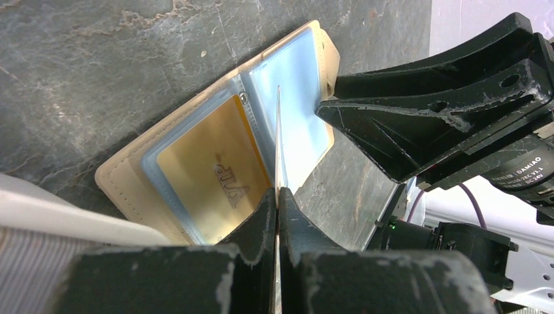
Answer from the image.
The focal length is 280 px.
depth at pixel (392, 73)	196 millimetres
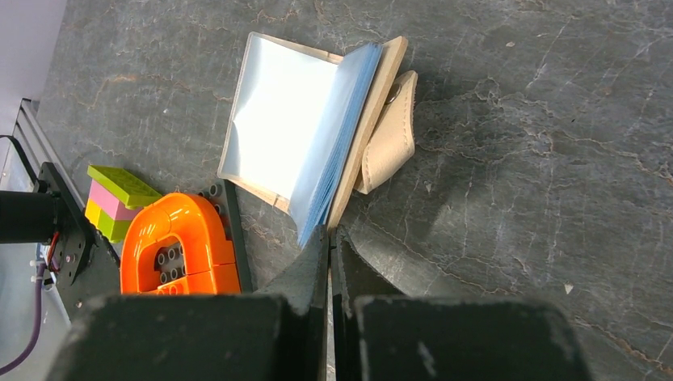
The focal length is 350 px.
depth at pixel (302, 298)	75 millimetres
